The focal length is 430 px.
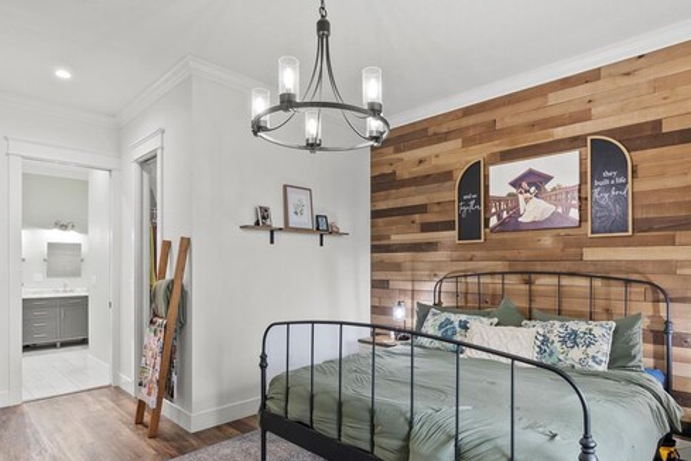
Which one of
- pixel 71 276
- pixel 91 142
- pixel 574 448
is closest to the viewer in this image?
pixel 574 448

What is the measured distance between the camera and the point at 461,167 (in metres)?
4.10

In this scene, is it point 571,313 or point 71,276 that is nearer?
point 571,313

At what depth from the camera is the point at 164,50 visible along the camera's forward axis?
3.39 meters

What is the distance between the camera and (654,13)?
277cm

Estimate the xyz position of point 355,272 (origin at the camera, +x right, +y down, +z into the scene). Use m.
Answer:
(0.12, 0.47, 4.80)

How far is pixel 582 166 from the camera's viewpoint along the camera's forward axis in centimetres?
329

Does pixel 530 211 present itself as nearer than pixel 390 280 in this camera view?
Yes

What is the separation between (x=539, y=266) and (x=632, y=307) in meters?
0.73

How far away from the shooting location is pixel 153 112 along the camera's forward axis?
419 cm

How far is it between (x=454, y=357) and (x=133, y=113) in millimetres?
3865

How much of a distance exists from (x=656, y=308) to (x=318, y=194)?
306 centimetres

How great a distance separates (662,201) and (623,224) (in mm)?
270

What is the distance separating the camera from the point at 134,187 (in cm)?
447

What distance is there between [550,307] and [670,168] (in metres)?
1.28

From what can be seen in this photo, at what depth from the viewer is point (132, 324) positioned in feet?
14.4

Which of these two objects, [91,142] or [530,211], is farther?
[91,142]

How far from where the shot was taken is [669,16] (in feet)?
9.17

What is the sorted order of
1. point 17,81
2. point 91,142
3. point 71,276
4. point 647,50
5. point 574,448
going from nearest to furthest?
point 574,448
point 647,50
point 17,81
point 91,142
point 71,276

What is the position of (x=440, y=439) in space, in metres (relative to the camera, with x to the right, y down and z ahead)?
(0.39, 0.86, 1.71)

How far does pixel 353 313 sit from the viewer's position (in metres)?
4.77

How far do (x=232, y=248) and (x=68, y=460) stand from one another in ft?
6.08

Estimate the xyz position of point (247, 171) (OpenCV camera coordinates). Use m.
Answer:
(-0.85, -0.51, 3.90)
